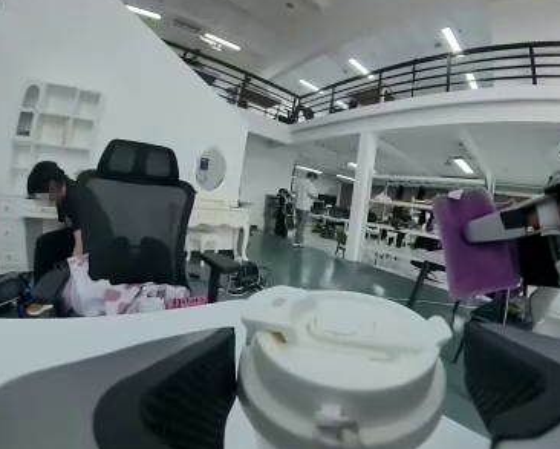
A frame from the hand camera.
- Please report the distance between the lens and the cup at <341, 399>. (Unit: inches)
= 1.9
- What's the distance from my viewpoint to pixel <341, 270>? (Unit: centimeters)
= 348.7
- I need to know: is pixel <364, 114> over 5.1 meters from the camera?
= No
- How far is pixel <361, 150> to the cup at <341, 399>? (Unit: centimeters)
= 425.6
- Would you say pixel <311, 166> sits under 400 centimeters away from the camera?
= No
